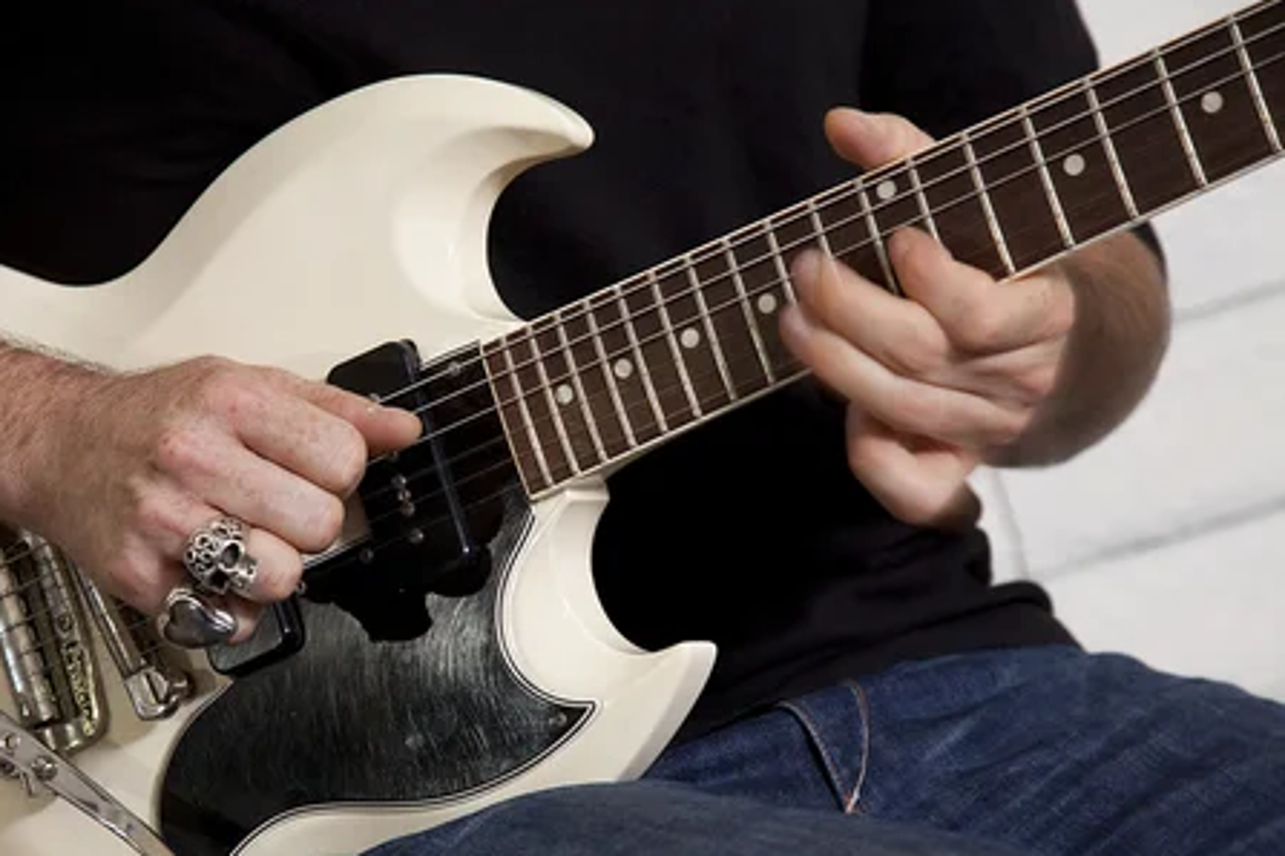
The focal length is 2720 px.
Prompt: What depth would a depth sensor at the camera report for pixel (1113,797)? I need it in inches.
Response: The depth is 41.7 inches.

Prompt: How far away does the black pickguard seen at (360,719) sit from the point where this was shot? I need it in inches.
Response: 38.8 inches.

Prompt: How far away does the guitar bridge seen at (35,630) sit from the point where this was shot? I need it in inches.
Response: 40.8 inches.

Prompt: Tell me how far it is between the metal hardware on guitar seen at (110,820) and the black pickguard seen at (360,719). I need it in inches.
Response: Somewhere around 3.8 inches.

